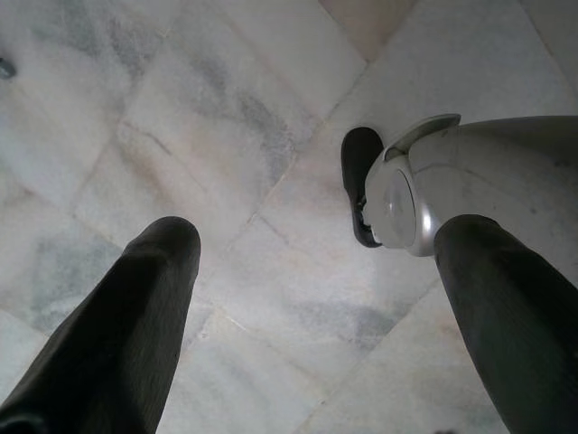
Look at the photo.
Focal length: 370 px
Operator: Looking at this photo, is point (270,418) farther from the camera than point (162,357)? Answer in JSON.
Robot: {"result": true}
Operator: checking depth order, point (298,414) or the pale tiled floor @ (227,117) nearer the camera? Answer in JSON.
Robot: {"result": "pale tiled floor @ (227,117)"}
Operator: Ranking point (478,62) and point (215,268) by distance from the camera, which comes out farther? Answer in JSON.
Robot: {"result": "point (215,268)"}
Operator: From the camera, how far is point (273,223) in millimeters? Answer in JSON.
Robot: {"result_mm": 615}
